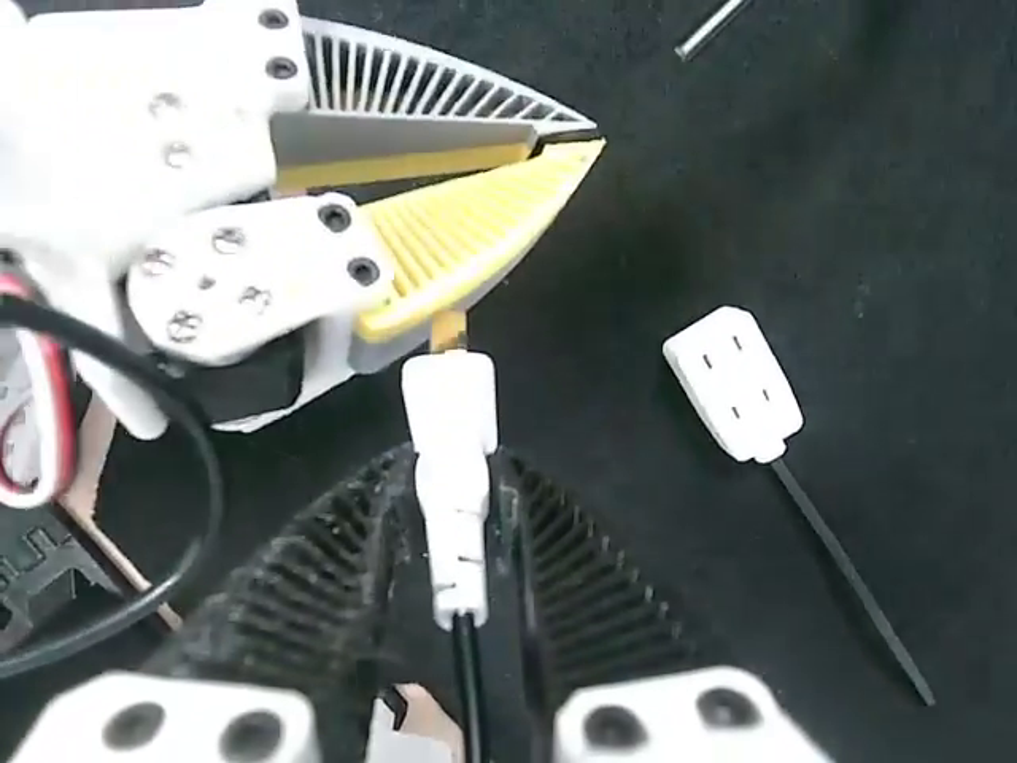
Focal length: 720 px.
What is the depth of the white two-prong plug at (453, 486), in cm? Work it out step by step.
Real span: about 4.8 cm
Opposite edges: (447, 352), (459, 614)
Span in the image = sqrt((459 - 447)^2 + (614 - 352)^2) = 262 px
Distance from the camera = focal length * real span / span in the image = 720 * 4.8 / 262 = 13.2 cm
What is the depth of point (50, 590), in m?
0.263
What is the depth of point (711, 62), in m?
0.249
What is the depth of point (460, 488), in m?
0.124
